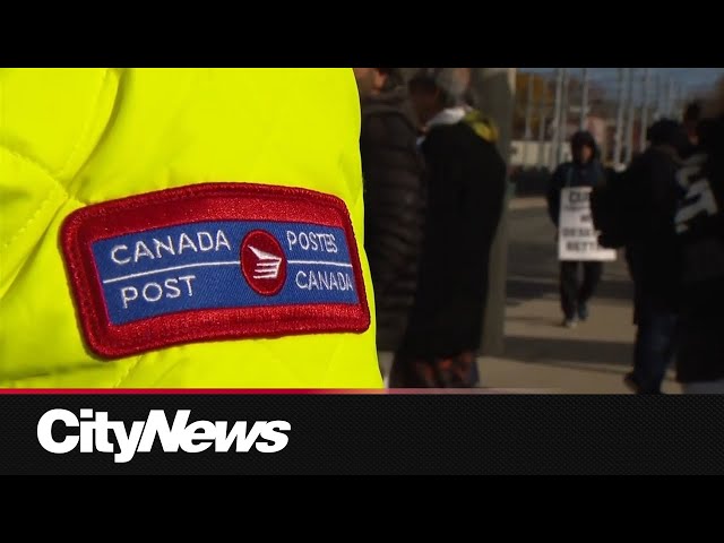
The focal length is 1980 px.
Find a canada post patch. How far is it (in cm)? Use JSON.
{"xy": [213, 267], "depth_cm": 64.6}
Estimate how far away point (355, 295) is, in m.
0.68
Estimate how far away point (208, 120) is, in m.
0.66
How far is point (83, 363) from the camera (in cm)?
64.8
